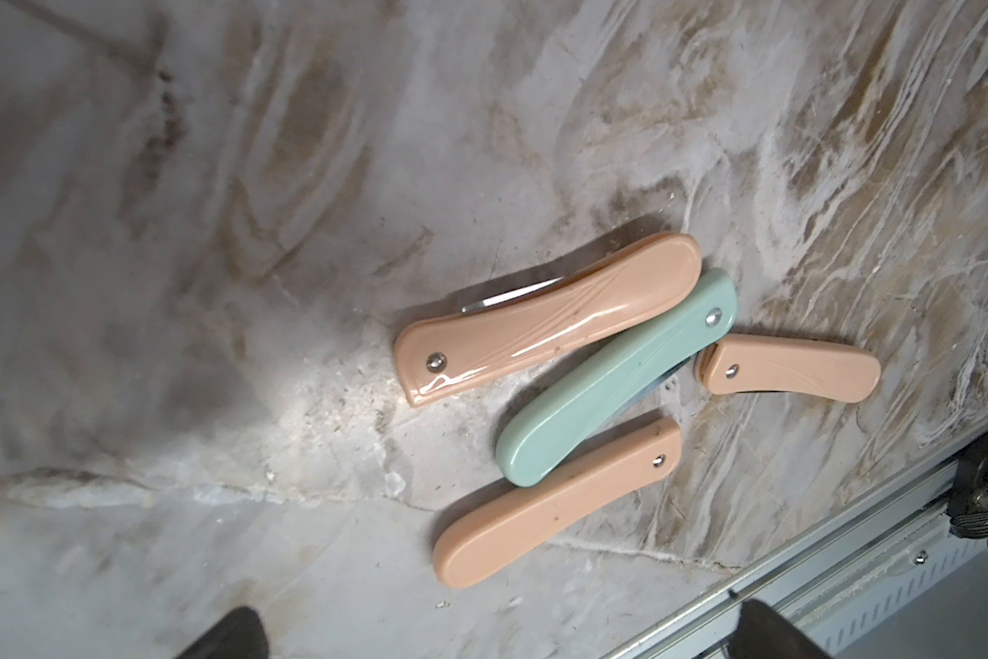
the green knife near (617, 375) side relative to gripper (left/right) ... Right.
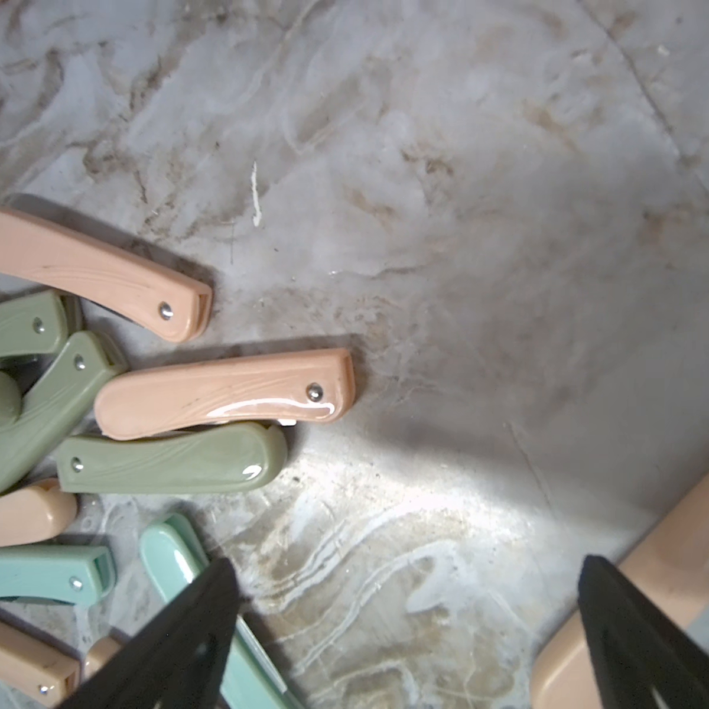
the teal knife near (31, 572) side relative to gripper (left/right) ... Left.
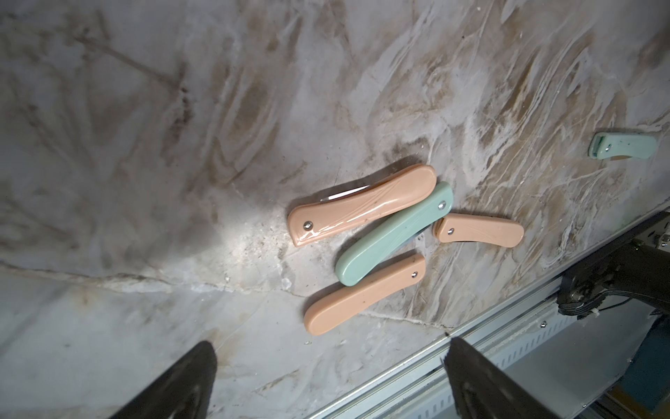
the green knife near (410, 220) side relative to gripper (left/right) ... Right.
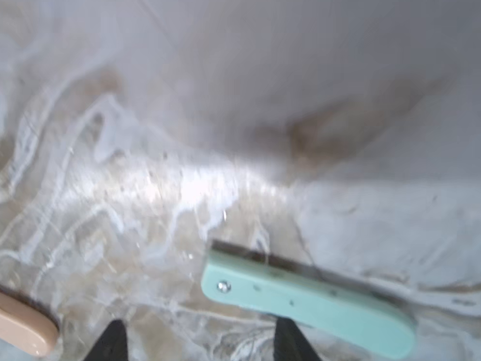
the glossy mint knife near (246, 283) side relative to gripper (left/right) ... Right.
